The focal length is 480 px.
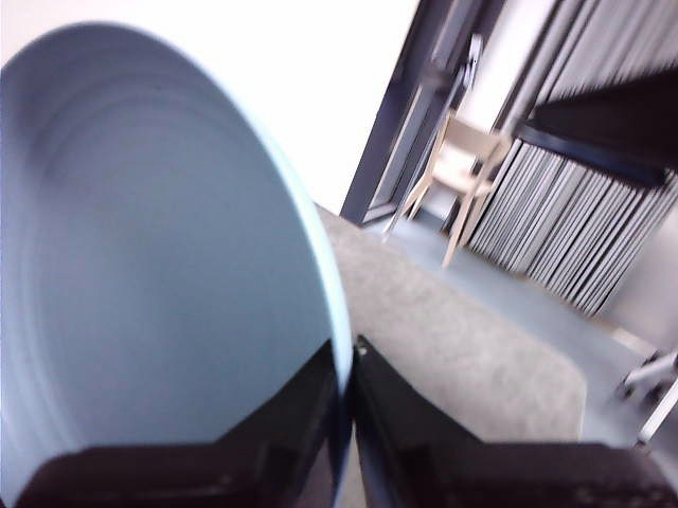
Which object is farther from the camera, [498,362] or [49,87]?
[498,362]

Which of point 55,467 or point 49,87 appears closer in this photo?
point 55,467

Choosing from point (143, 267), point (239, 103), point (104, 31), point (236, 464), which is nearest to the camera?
point (236, 464)

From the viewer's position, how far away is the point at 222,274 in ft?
0.51

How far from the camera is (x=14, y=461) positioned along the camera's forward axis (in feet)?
0.60

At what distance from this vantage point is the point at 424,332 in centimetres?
68.7

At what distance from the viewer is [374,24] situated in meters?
1.33

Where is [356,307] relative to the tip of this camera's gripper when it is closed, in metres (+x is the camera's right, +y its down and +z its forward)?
(0.013, 0.048, 0.547)

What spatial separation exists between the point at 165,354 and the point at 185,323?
0.055 feet

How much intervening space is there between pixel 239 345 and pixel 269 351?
0.51 inches

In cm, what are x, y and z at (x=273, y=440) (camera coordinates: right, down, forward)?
(-1.2, 3.1, 7.9)

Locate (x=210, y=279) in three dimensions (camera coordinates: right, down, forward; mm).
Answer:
(-45, 8, 158)

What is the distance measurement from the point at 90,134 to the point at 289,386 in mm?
123

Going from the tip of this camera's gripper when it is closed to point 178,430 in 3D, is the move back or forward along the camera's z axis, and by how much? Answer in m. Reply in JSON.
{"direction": "forward", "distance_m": 0.040}

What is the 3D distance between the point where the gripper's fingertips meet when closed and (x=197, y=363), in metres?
0.06

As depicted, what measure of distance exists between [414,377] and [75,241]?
1.548ft

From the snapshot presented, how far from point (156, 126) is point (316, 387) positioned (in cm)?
10.3

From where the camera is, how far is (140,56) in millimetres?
145

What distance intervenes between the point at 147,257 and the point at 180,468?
13.0 centimetres

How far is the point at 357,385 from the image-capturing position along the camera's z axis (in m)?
0.11

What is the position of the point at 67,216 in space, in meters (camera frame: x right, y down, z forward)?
(-0.106, -0.015, 0.183)

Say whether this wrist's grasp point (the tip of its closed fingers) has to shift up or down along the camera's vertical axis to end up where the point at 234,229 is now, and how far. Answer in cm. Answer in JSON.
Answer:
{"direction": "up", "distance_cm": 3.5}

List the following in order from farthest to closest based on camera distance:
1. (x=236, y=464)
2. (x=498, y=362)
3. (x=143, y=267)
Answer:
(x=498, y=362)
(x=143, y=267)
(x=236, y=464)

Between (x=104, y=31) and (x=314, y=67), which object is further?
(x=314, y=67)

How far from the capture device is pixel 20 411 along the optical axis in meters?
0.19

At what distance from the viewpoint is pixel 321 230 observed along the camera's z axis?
11.4cm

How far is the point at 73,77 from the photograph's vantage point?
0.16 metres
